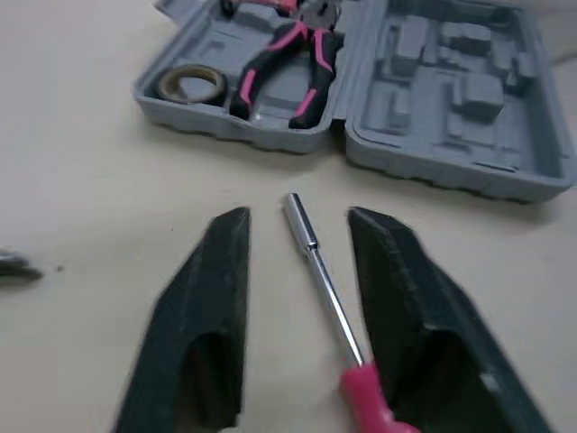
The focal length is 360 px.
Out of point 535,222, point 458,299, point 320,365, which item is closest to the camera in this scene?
point 458,299

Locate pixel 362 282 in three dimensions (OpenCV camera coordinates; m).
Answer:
(0.018, 0.016, 0.087)

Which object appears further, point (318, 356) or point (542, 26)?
point (542, 26)

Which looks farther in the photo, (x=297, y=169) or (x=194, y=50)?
(x=194, y=50)

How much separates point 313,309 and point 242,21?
242mm

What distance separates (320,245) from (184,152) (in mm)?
103

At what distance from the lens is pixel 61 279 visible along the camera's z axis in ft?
0.554

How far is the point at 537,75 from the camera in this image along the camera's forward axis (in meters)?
0.219

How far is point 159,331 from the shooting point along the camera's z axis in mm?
58

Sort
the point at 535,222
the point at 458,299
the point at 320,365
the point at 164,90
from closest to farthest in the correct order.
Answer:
the point at 458,299 < the point at 320,365 < the point at 535,222 < the point at 164,90

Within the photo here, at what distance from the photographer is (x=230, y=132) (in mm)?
211

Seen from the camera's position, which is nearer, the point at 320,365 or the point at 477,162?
the point at 320,365

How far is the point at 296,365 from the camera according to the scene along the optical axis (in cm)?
14.2

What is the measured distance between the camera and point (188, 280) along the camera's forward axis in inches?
2.61

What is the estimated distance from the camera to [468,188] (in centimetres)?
19.2

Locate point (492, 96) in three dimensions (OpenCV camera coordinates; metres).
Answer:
(0.118, -0.070, 0.203)

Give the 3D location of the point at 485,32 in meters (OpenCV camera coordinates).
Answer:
(0.138, -0.130, 0.246)

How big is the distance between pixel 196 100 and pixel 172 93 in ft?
0.066

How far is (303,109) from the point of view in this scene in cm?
20.7

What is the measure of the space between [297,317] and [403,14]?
0.253m

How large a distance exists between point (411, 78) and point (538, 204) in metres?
0.110

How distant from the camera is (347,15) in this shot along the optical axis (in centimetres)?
25.8

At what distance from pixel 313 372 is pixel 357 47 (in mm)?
203
